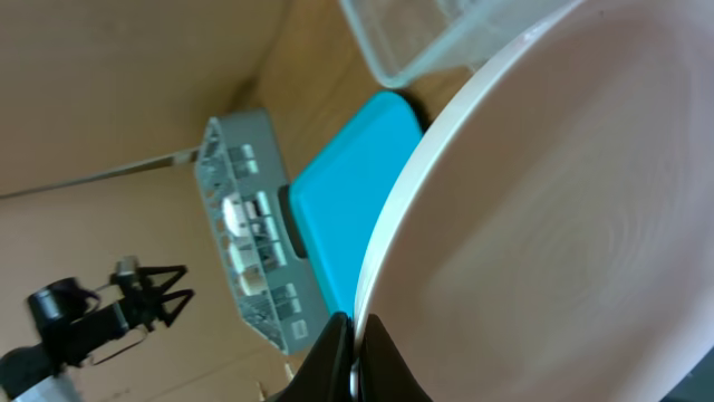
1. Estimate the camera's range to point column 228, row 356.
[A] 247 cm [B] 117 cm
B
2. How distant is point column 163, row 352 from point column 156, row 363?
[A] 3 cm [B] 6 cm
A
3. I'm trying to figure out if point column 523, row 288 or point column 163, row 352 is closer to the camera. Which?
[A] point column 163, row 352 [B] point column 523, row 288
B
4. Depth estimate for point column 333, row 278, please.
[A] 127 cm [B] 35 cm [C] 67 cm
C
